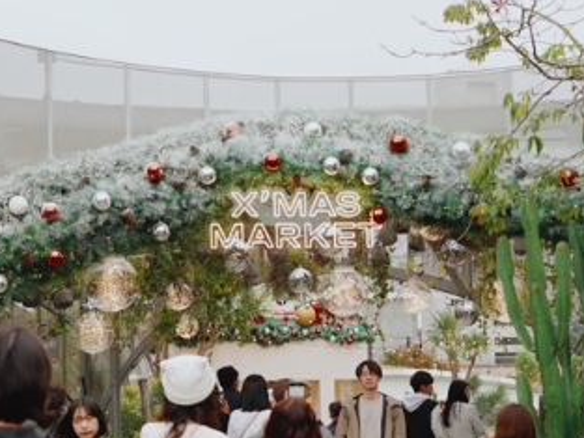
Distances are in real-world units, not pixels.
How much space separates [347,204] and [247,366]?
1834 centimetres

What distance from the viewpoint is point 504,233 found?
37.0 ft

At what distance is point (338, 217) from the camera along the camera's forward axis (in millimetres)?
11284

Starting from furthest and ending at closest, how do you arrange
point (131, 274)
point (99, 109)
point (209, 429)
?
point (99, 109)
point (131, 274)
point (209, 429)

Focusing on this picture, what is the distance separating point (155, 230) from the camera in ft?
35.3

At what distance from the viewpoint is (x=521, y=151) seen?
471 inches

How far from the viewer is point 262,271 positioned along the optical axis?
1428 cm

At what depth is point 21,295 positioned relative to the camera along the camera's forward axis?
10.9 metres

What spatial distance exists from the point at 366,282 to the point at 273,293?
41.3 inches

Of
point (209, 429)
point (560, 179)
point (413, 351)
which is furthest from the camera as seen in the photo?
point (413, 351)

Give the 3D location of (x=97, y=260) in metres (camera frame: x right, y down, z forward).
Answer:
(-1.58, 0.33, 11.12)

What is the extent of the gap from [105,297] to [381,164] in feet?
8.82

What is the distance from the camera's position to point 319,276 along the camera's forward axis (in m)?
14.7

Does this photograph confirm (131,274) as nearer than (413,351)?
Yes

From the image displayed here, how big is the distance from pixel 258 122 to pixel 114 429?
826 cm

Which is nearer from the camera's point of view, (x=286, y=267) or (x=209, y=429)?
(x=209, y=429)

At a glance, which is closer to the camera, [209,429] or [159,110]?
[209,429]

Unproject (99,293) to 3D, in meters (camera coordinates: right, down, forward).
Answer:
(-1.66, 0.64, 11.79)

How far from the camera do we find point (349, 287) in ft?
43.0

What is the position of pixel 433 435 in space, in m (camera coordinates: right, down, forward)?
(1.30, 1.99, 12.56)

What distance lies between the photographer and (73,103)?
16722 mm

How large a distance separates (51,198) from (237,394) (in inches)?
96.5

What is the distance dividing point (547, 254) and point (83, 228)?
418 centimetres
